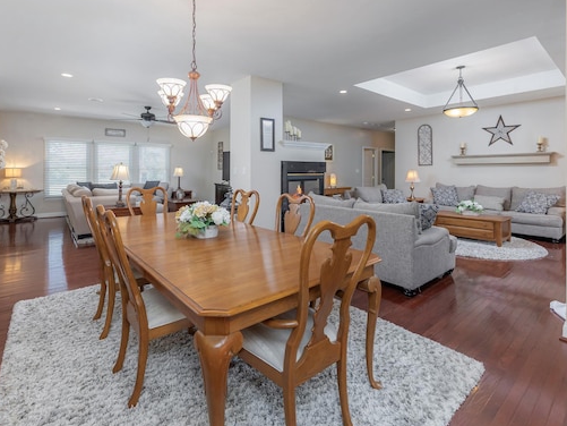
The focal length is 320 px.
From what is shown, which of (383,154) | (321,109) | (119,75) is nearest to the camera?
(119,75)

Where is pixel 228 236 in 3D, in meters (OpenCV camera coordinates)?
(-0.42, 0.17, 2.36)

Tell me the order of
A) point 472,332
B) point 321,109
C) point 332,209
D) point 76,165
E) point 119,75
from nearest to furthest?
point 472,332
point 332,209
point 119,75
point 321,109
point 76,165

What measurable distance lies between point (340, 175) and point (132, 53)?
655 centimetres

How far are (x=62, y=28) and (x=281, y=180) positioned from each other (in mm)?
3165

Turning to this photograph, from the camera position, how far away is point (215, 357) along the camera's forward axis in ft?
3.67

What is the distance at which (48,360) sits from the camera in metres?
1.98

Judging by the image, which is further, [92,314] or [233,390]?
[92,314]

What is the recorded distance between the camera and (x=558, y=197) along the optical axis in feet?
18.6

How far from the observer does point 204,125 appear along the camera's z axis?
2757 millimetres

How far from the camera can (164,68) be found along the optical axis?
4.25 meters

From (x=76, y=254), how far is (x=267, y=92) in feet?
12.0

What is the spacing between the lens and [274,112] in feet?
16.0

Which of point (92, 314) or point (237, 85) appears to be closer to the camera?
point (92, 314)

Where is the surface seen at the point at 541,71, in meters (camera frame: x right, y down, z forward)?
(4.26, -2.33, 5.33)

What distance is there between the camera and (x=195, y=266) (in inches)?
62.0

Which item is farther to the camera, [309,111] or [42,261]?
[309,111]

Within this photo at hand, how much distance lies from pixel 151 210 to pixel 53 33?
203 cm

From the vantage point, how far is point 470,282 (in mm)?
3475

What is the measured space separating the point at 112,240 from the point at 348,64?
3.65 m

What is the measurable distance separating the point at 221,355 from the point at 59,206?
30.0ft

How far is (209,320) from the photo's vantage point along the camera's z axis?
3.73ft

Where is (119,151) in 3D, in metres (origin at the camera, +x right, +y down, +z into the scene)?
(-4.62, -1.74, 8.86)
